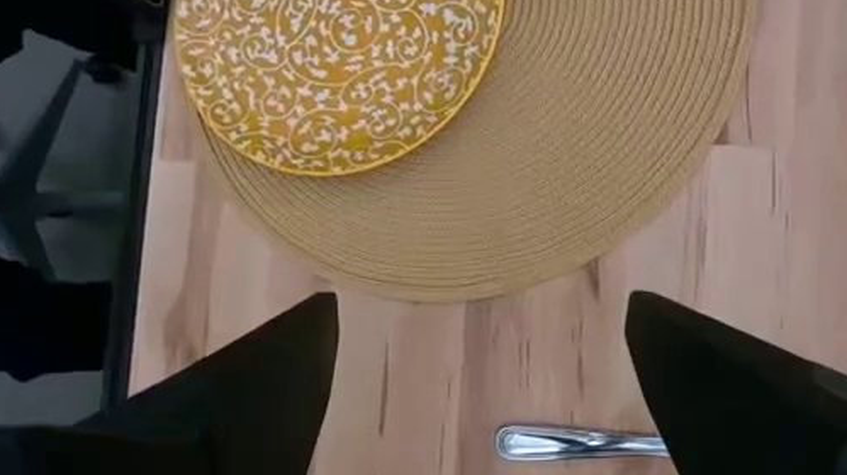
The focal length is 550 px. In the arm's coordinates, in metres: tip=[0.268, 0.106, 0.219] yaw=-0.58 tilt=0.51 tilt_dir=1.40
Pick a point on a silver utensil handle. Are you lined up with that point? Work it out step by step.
Silver utensil handle: pixel (530, 443)
Spot straight below the gripper: (529, 289)
Error right in the image ≈ -0.001 m
Error up in the image ≈ -0.089 m
Image right, in the arm's axes = (cos(yaw), sin(yaw)) = (cos(-0.58), sin(-0.58)) = (0.836, -0.548)
Image up, in the arm's axes = (-sin(yaw), cos(yaw)) = (0.548, 0.836)
Move = error right × image right + error up × image up = -0.001 × (0.836, -0.548) + (-0.089) × (0.548, 0.836) = (-0.050, -0.074) m
New position = tip + move = (0.268, 0.106) + (-0.050, -0.074) = (0.218, 0.032) m
Distance to move = √((-0.050)² + (-0.074)²) = 0.089 m
Lined up (within 0.02 m)? 0.089 ≥ 0.02, so no
